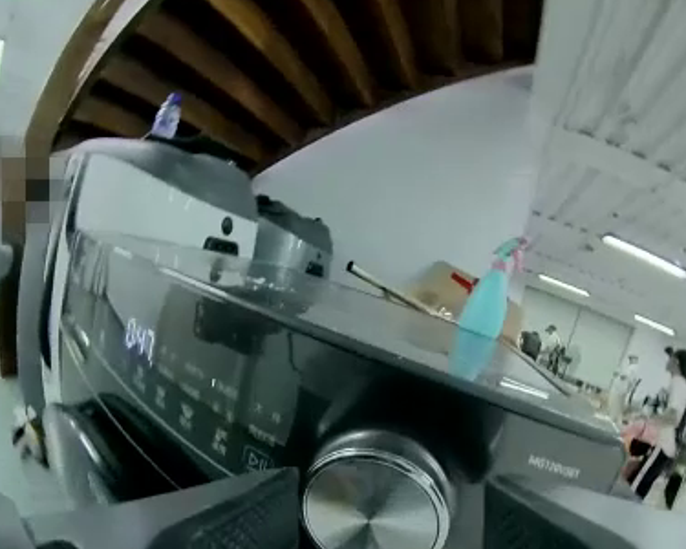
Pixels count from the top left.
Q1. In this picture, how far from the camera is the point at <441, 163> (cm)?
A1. around 161 cm

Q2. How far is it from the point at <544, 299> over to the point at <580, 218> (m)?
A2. around 3.33 m

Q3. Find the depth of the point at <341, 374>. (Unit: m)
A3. around 0.11 m

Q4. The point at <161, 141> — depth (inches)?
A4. around 27 in

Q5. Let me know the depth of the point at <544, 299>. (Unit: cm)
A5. around 560 cm

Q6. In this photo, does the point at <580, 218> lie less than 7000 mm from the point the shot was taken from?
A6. yes

